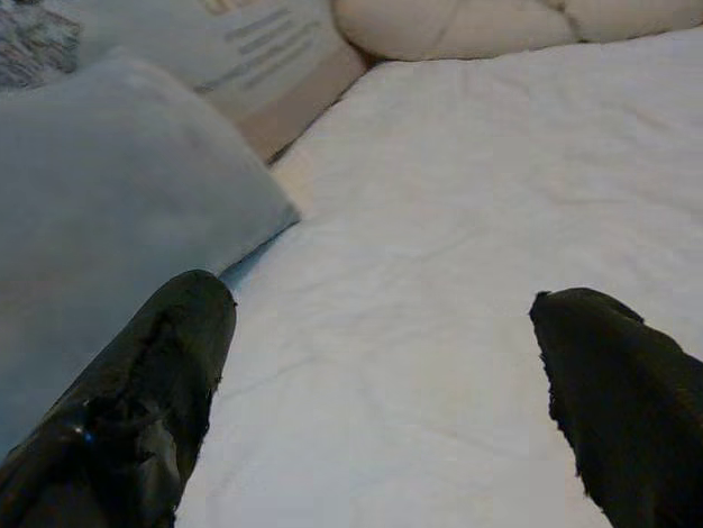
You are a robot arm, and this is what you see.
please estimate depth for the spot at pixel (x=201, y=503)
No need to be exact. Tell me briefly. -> Depth: 262 millimetres.
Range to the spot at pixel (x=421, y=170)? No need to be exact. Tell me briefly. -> The depth is 565 millimetres.
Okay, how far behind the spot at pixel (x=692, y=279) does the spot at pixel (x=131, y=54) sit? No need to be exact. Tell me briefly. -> Something like 146 millimetres.
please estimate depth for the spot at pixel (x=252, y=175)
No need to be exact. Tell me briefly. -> 456 millimetres or so.
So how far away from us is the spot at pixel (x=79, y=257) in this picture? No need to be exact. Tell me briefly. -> The depth is 313 millimetres.
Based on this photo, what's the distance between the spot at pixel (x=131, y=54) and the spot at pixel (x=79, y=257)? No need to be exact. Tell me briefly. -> About 289 millimetres.
